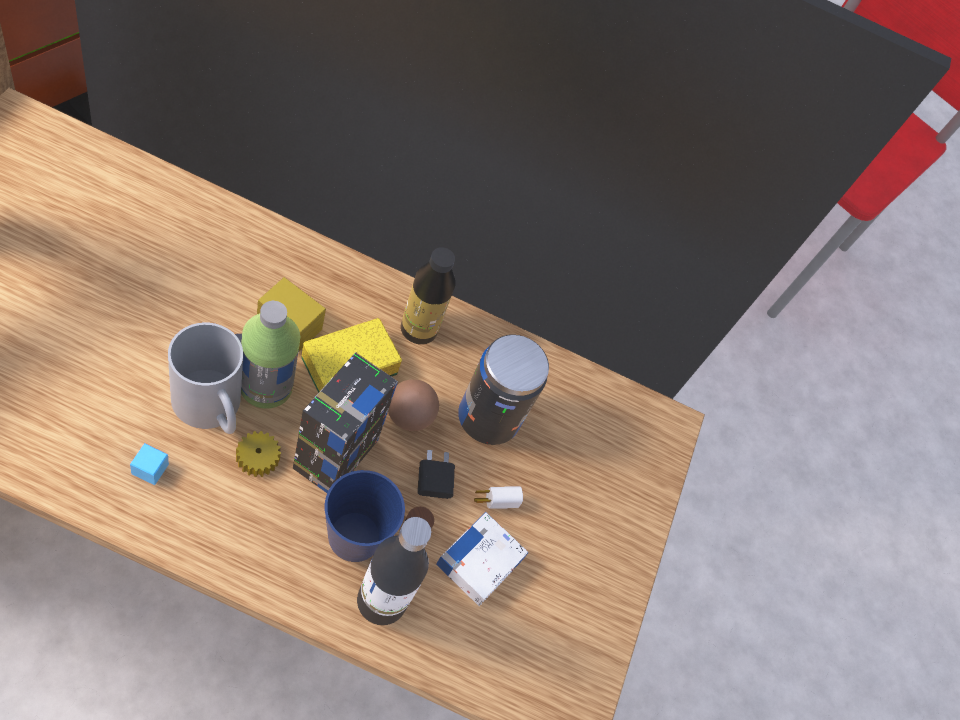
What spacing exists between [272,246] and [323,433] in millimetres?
386

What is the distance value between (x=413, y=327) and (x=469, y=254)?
0.35 metres

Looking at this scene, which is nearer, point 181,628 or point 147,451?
point 147,451

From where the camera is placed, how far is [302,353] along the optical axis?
1.31 m

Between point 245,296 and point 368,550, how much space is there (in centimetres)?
41.3

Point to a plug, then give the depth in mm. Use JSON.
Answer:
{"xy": [501, 497], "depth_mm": 1258}

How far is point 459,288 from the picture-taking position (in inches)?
68.62

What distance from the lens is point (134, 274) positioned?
133.1 cm

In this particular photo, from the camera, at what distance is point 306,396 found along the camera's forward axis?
130.0 centimetres

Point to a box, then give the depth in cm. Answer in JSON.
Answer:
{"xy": [482, 558], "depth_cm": 121.3}

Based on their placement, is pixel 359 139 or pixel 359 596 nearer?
pixel 359 596

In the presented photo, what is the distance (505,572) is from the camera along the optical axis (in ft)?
3.97

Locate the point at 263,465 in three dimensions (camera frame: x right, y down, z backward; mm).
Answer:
(-262, 128, -1219)

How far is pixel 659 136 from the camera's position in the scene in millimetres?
1326

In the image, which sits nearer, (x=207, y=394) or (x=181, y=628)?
(x=207, y=394)

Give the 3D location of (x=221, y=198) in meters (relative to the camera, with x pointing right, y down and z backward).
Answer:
(-0.366, -0.229, -1.424)

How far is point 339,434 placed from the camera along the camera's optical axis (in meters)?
1.11

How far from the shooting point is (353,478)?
116.6cm

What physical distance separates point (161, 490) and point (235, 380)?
0.523 ft
